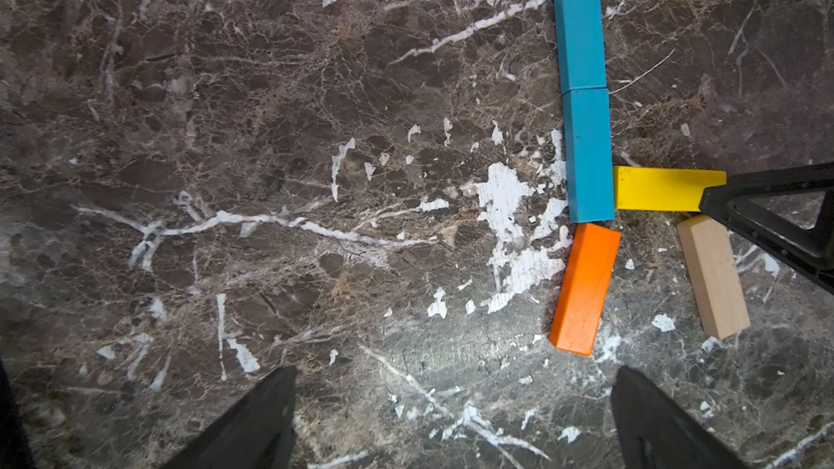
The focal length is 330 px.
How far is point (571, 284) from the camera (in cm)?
24.6
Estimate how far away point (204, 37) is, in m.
0.22
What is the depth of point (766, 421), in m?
0.29
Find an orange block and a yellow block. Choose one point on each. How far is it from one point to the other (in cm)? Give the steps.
Orange block: pixel (595, 246), depth ≈ 24.5 cm
Yellow block: pixel (648, 189), depth ≈ 24.6 cm
Gap in the image plane ≈ 5.6 cm
Depth gap = 24.6 − 24.5 = 0.1 cm
Distance = √(gap in the image plane² + depth gap²) = √(5.6² + 0.1²) = 5.6 cm
